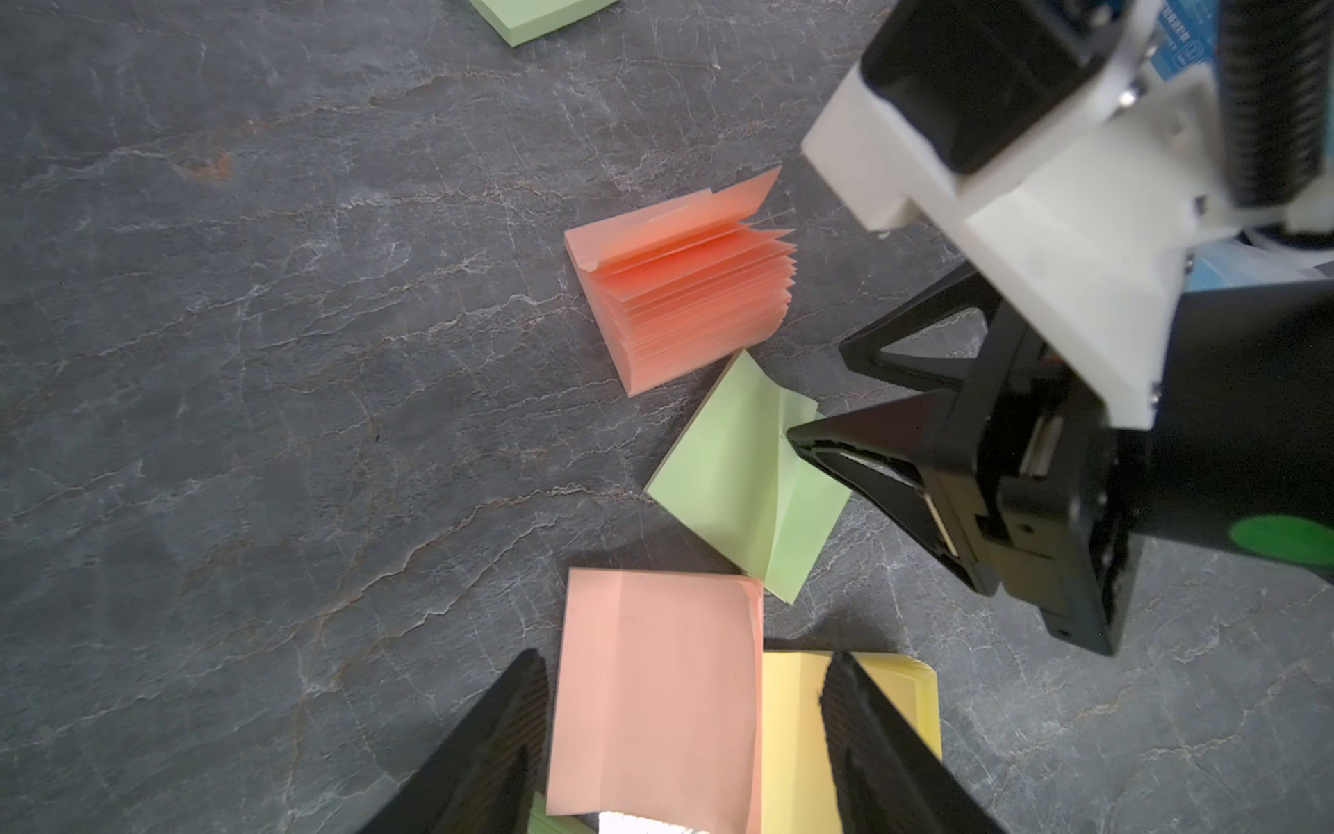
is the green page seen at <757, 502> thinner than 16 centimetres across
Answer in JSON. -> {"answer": true}
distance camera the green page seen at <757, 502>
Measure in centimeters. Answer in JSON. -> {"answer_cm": 21.2}
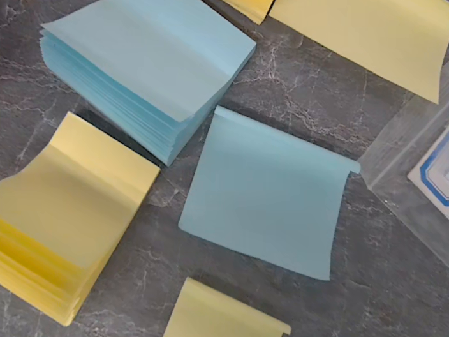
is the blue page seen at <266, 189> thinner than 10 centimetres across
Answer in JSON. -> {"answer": true}
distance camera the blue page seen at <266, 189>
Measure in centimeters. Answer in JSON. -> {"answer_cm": 22.6}
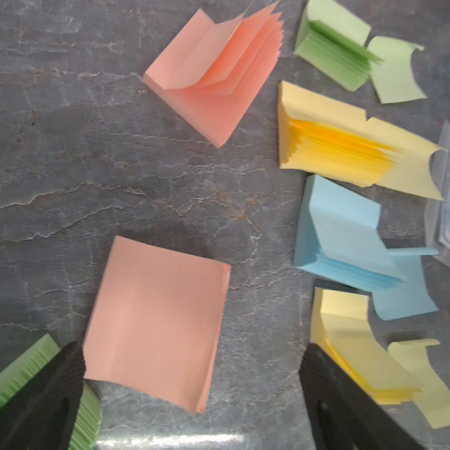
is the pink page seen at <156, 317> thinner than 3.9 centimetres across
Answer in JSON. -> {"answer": false}
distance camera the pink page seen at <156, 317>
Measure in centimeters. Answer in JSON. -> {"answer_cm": 16.0}
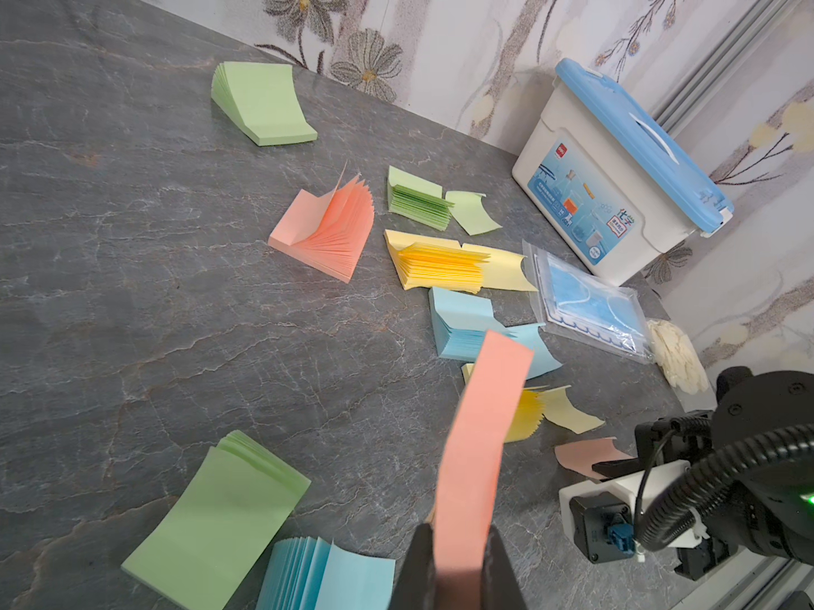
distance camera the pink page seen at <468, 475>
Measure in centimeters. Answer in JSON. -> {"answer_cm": 8.2}
